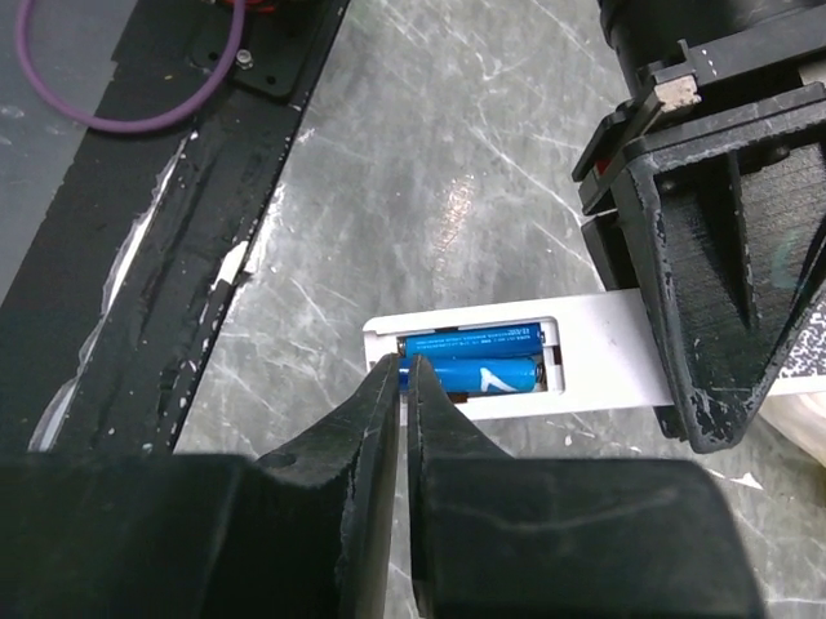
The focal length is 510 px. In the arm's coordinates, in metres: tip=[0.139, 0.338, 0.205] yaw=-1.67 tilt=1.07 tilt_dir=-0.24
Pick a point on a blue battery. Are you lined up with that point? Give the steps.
Blue battery: pixel (497, 342)
Spot straight below the gripper: (345, 385)
Gap right in the picture ≈ 0.029 m
Gap up in the picture ≈ 0.009 m
Picture right, in the arm's axes = (cos(yaw), sin(yaw)) = (cos(-1.67), sin(-1.67)) = (-0.099, -0.995)
Picture up, in the arm's axes = (-sin(yaw), cos(yaw)) = (0.995, -0.099)
Move = gap right * picture right + gap up * picture up = 0.029 * (-0.099, -0.995) + 0.009 * (0.995, -0.099) = (0.006, -0.030) m
Goal = tip + move = (0.139, 0.338) + (0.006, -0.030) = (0.145, 0.308) m
Length of the move = sqrt(0.006^2 + (-0.030)^2) = 0.031 m
Lined up (within 0.02 m)? 0.031 >= 0.02, so no
